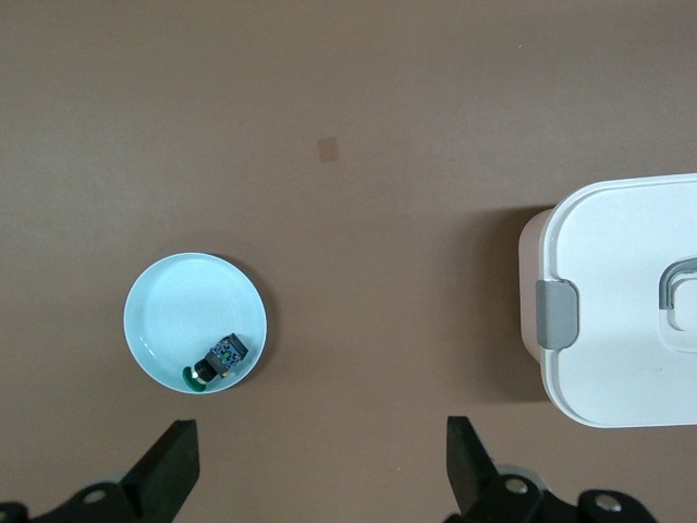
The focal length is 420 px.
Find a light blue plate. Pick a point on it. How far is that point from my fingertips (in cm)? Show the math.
Where the fingertips would meet: pixel (325, 425), depth ≈ 16.4 cm
Light blue plate: pixel (192, 299), depth ≈ 55.0 cm
Ahead = object depth − fingertip depth = 55.0 − 16.4 = 38.6 cm
Right of the fingertips ≈ -19.8 cm
Down from the fingertips ≈ -1.9 cm
Straight-line distance = √(ahead² + right² + down²) = √(38.6² + (-19.8)² + (-1.9)²) = 43.4 cm
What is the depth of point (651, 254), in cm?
38.5
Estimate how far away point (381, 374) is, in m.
0.558
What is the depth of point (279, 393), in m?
0.565
